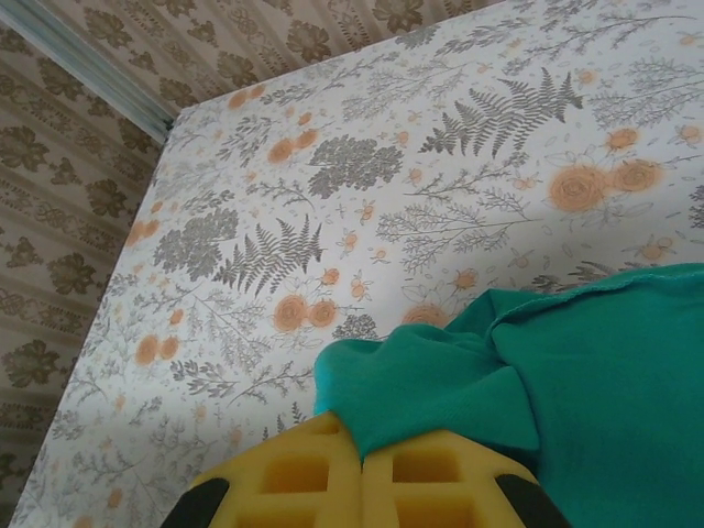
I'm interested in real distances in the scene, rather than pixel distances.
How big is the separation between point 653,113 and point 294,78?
0.462 metres

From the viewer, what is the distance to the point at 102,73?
2.317 feet

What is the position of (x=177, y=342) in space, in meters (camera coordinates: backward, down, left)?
(-0.510, 0.094, 0.212)

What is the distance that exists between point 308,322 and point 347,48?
1.355 ft

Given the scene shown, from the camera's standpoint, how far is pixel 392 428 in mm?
78

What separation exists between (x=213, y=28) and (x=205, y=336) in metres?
0.445

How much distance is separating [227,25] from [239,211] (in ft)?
0.919

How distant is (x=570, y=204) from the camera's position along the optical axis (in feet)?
1.157

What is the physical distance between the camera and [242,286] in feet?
1.628

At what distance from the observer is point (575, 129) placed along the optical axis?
14.91 inches

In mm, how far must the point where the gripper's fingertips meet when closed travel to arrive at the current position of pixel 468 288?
288

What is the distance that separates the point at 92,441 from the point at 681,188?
25.45 inches

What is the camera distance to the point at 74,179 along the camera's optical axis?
0.680 meters

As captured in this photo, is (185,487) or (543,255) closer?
(543,255)

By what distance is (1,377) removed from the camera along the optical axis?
1.904 ft

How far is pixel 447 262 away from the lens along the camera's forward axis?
0.385 metres

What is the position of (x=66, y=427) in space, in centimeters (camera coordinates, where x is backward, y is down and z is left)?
(-54.1, 20.9, 36.8)

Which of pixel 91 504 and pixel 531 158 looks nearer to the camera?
pixel 531 158

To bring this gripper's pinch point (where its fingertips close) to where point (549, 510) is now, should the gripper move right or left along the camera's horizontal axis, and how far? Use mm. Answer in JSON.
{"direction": "right", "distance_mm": 24}

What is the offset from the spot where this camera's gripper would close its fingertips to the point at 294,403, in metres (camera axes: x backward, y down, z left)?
(-0.305, 0.094, 0.058)

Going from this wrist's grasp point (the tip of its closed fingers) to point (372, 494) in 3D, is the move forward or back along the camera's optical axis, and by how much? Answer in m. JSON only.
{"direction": "back", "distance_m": 0.034}

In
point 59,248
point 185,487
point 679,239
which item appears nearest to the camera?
point 679,239

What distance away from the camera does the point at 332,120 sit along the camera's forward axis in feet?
1.790

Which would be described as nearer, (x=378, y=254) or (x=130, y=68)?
(x=378, y=254)

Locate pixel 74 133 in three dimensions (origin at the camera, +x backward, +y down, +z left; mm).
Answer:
(-684, -209, 453)

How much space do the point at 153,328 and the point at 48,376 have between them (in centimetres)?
23.3

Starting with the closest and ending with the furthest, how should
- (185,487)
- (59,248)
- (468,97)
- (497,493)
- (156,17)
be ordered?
(497,493)
(185,487)
(468,97)
(156,17)
(59,248)
